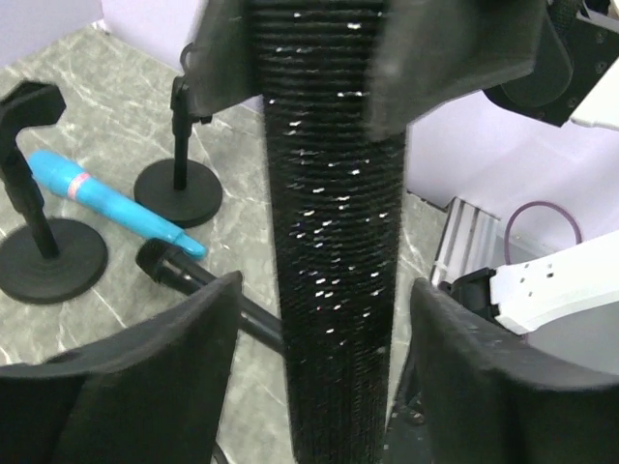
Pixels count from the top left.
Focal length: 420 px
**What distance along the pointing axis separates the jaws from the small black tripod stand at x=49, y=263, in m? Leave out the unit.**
0.181

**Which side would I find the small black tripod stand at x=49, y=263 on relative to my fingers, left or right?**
left

